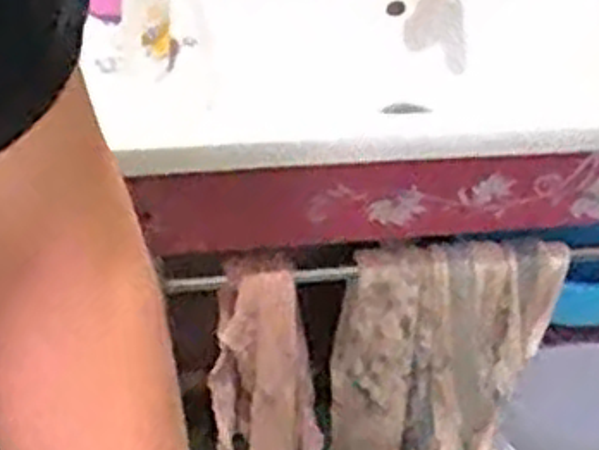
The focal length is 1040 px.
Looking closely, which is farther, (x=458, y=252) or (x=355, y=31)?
(x=355, y=31)

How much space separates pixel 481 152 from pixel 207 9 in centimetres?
41.1

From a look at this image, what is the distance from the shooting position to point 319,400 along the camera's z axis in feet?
3.85

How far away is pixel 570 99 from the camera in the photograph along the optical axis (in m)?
1.08

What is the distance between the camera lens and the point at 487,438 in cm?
119.3

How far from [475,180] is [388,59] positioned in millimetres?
276

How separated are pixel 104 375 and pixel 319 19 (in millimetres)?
865

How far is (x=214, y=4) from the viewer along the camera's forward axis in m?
1.20

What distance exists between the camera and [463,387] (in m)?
1.11

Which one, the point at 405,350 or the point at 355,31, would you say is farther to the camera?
the point at 355,31

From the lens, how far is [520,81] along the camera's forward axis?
112.2 cm

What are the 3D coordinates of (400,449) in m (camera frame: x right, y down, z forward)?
(0.111, 0.248, 1.142)

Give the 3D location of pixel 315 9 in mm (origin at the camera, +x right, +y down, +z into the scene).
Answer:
(19, -247, 1211)

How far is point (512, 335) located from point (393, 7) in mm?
394

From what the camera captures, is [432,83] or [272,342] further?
[432,83]

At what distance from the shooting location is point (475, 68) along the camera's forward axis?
114.7 centimetres

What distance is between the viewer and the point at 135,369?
40.3 centimetres

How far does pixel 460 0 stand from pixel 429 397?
441 mm

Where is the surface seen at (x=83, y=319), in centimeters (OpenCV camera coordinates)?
(-7.9, 3.5, 38.7)

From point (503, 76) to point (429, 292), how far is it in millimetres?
267

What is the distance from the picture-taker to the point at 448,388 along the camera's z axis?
1.10 metres
